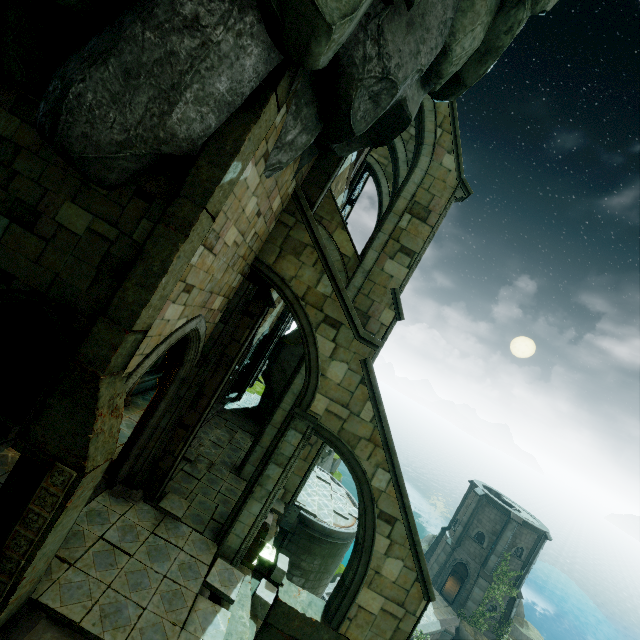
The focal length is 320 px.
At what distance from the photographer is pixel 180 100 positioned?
4.87 m

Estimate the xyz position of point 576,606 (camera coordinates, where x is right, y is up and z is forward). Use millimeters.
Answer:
(52703, -58867, 65750)

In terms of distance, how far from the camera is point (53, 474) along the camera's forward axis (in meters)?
5.17

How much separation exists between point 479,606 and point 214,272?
118 ft

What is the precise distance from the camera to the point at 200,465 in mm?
12648

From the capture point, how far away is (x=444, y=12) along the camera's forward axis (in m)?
6.78

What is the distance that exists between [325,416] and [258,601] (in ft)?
17.3

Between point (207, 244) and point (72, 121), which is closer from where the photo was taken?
point (72, 121)

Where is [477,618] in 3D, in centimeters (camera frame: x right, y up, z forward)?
(1310, -2482, 2661)

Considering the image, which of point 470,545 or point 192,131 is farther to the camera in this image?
point 470,545

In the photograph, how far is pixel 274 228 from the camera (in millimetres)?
9602

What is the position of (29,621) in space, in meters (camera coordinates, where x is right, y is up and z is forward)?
(-5.11, -5.30, 5.62)

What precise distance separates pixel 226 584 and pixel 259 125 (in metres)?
10.8

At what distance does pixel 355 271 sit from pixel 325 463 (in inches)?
693

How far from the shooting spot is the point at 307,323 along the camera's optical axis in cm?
950

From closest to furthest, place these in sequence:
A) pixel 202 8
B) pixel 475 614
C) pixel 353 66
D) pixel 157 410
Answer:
pixel 202 8, pixel 353 66, pixel 157 410, pixel 475 614

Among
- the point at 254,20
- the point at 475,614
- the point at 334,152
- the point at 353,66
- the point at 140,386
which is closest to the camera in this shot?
the point at 254,20

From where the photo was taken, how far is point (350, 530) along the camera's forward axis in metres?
14.4

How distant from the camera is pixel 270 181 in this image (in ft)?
24.5

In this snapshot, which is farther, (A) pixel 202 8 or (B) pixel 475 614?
(B) pixel 475 614

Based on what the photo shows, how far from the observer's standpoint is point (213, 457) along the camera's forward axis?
44.8 feet

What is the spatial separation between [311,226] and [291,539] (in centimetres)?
1289

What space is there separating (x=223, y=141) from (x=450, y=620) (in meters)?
36.3
